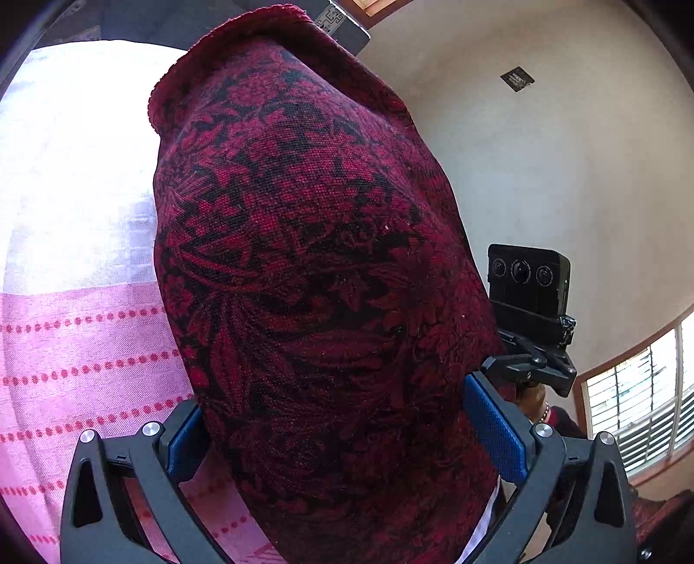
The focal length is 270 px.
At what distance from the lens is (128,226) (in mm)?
97

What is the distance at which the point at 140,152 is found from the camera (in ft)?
0.37

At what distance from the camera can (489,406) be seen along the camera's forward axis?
8.0 cm

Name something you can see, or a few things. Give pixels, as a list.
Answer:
- folded red garment (312, 261)
- pink cloth (77, 347)

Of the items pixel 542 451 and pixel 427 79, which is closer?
pixel 542 451

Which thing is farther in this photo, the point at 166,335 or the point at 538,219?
the point at 538,219

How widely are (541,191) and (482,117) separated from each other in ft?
1.96

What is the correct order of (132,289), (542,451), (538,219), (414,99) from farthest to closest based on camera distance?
(414,99), (538,219), (132,289), (542,451)

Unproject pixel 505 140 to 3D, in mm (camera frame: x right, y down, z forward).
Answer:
(959, -923, 1211)

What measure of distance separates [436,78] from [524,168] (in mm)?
872

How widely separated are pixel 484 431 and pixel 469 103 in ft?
6.19

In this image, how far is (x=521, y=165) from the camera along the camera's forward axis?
1201 millimetres

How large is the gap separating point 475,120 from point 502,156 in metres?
0.30

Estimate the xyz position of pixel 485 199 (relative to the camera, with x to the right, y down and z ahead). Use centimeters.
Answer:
(82.8, -56.1, 138.7)

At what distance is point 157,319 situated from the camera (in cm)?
9.4

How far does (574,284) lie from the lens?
1138mm

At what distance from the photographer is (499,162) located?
127.4 centimetres

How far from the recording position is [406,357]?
0.08 meters
